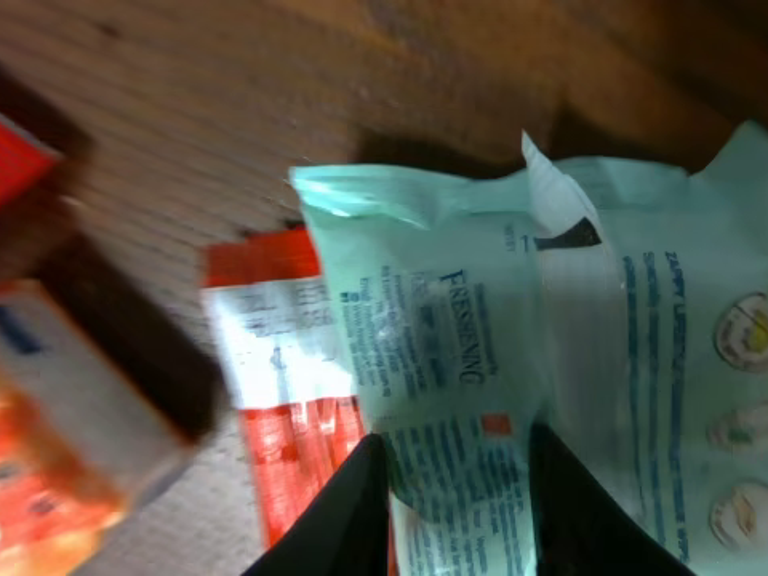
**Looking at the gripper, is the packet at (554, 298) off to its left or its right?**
To center on the packet at (554, 298), the arm must translate right.

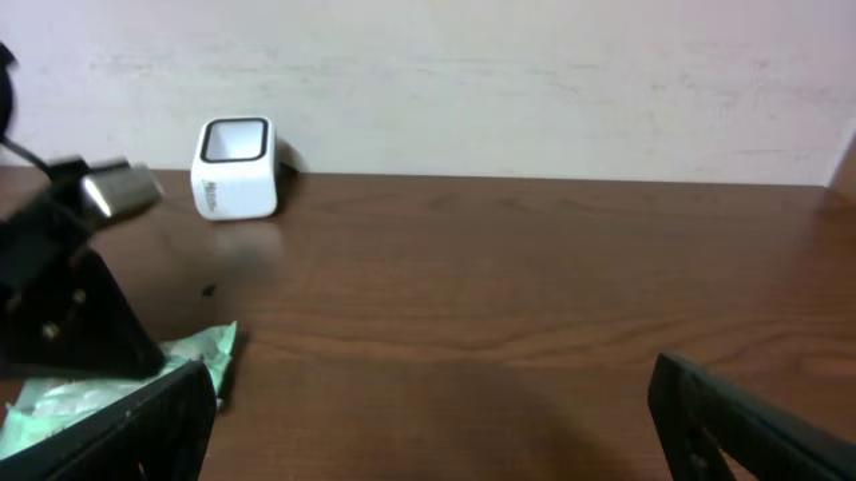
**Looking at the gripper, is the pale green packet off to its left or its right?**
To center on the pale green packet, the arm must translate left.

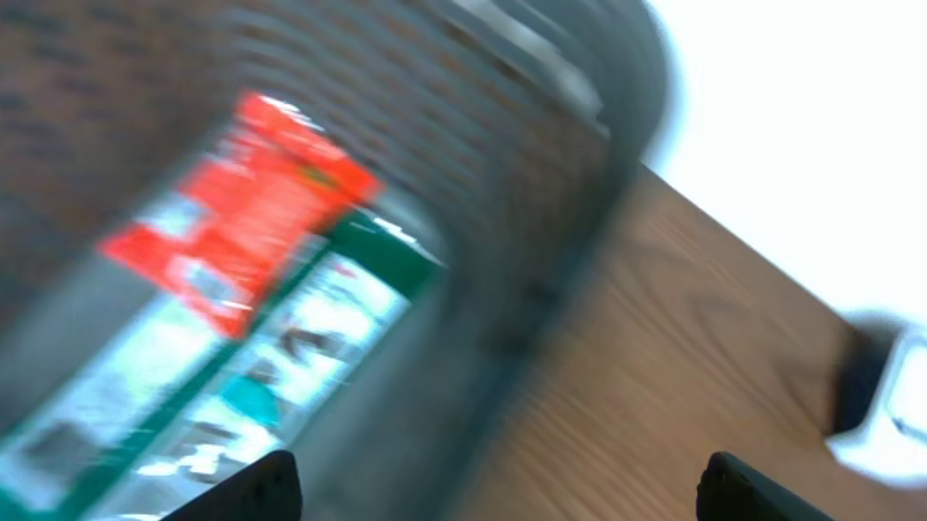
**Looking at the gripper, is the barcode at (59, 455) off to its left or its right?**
To center on the barcode at (59, 455), the arm must translate left.

